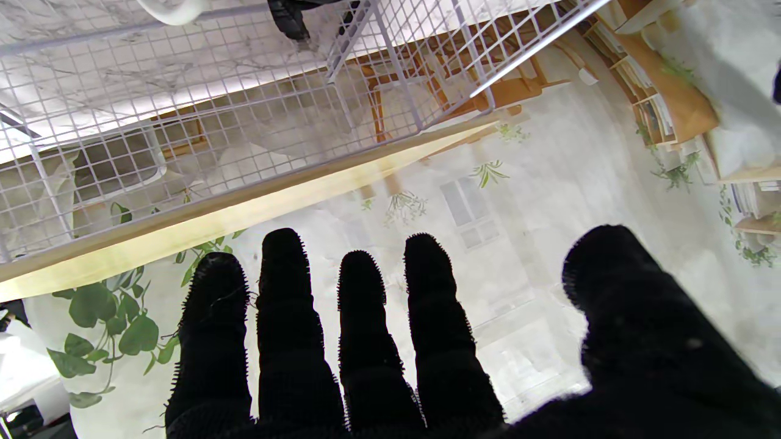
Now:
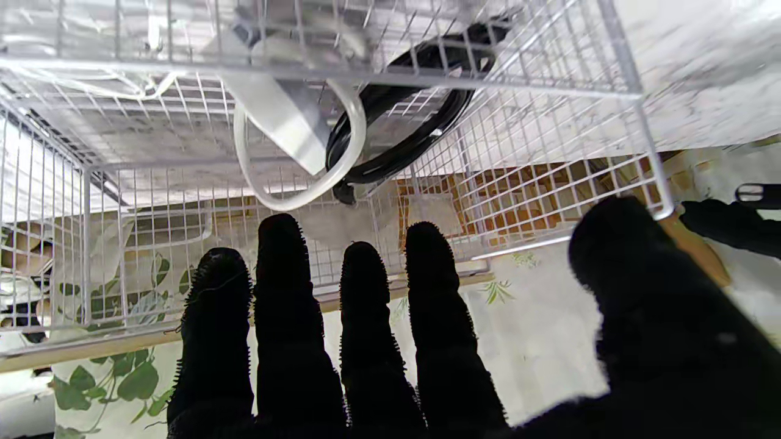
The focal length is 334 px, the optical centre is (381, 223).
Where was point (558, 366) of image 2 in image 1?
[558, 235]
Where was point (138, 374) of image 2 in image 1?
[135, 328]
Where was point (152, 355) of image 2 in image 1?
[144, 305]
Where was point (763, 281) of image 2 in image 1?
[749, 116]
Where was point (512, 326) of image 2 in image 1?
[508, 205]
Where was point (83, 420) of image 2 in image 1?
[94, 382]
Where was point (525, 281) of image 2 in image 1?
[516, 158]
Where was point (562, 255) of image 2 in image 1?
[551, 123]
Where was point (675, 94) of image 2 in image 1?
out of view
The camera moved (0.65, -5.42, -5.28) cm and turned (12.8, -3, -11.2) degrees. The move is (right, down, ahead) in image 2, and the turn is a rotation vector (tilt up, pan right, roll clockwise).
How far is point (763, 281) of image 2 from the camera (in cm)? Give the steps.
Match in image 1: (749, 116)
Lens distortion: too large to triangulate
Depth ≈ 91.0 cm
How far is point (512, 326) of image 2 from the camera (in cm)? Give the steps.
Match in image 1: (508, 205)
Lens distortion: small
With the camera's turn undone = (508, 205) rotated by (-12.8, 3, 11.2) degrees = (525, 308)
Shift in y = 308 − 326 = -18 px
Pixels from centre = 308 − 223 = 85 px
Depth = (focal length × move down − pixels from centre × move ahead) / shift = (334 × (-5.42) − 85 × (-5.28)) / (-18) = (-1810.28 − (-448.8)) / (-18) = -1361.48 / (-18) = 75.6 cm
